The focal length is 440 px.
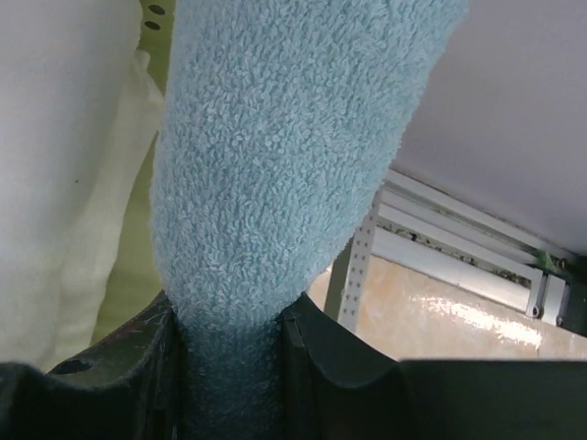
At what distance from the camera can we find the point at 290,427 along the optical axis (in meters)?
0.088

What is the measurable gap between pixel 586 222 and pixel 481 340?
0.446ft

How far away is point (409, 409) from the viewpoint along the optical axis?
3.6cm

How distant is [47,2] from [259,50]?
0.120 m

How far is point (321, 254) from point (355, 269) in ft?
0.344

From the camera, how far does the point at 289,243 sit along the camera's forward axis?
0.101m

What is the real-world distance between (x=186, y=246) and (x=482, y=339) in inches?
12.41

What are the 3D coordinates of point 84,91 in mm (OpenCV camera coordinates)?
(-86, -53, 173)

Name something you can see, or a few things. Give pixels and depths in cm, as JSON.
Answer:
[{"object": "light blue towel", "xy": [298, 125], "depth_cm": 9.6}, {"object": "wall", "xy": [572, 95], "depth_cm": 22.8}]

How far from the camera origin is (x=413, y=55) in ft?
0.324

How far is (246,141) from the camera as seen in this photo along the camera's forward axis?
0.095 meters

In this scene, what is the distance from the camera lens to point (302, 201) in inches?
3.95

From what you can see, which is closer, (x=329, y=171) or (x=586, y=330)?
(x=329, y=171)

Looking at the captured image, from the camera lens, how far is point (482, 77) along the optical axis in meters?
0.229

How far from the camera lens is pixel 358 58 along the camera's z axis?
95 mm

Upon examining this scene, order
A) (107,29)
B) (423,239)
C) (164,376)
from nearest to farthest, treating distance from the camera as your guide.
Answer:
(164,376)
(107,29)
(423,239)

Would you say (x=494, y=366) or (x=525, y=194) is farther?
(x=525, y=194)

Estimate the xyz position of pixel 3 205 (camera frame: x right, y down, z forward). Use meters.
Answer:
(-0.109, -0.005, 0.154)
